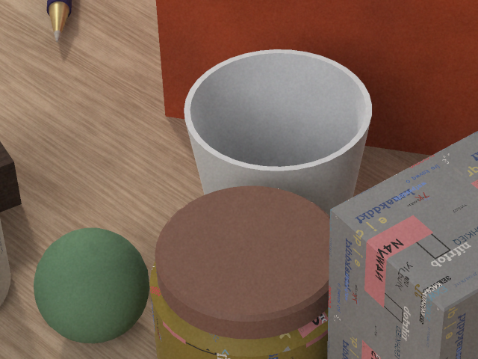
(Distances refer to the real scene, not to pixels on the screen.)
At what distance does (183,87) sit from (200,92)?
113 mm

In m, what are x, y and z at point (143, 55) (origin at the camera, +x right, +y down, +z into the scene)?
(-0.059, -0.076, 0.907)

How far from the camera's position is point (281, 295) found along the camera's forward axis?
2.032 ft

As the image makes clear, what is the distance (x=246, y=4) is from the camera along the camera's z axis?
2.606 ft

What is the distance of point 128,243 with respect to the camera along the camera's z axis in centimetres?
72.3

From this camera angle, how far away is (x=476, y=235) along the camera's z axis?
1.808ft

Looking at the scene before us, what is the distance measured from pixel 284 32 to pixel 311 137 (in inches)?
2.58

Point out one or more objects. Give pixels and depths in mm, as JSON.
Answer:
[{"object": "ball", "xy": [91, 286], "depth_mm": 700}]

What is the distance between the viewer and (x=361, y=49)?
31.31 inches

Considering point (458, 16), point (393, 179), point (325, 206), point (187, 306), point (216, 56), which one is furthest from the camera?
point (216, 56)

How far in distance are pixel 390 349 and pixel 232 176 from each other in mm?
154

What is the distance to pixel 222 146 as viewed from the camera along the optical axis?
764 millimetres

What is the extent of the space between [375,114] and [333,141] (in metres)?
0.069

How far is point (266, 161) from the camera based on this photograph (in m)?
0.785

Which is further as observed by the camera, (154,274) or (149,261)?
(149,261)

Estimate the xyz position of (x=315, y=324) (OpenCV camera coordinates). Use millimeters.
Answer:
(32, 62, 629)

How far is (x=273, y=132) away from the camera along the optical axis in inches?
30.52

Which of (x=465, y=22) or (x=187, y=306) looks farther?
(x=465, y=22)
